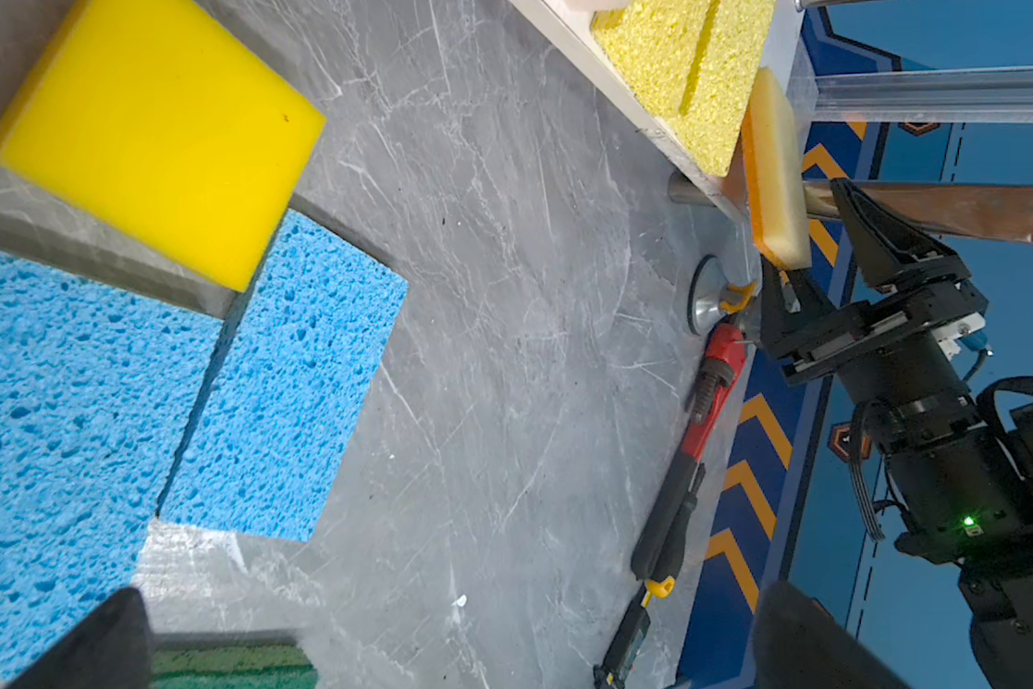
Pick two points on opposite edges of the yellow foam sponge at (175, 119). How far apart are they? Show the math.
Physical span ≈ 7.0 cm
Edge pixels: (110, 224), (230, 34)
Span in pixels = √((230 − 110)² + (224 − 34)²) = 225 px
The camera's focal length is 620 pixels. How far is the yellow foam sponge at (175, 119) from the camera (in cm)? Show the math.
Depth = focal length × physical span ÷ span in pixels = 620 × 7.0 ÷ 225 = 19.3 cm
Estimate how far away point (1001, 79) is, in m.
0.720
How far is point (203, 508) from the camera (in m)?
0.240
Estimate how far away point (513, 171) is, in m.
0.370
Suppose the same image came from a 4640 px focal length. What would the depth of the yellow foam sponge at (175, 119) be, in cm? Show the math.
Depth = focal length × physical span ÷ span in pixels = 4640 × 7.0 ÷ 225 = 144.4 cm
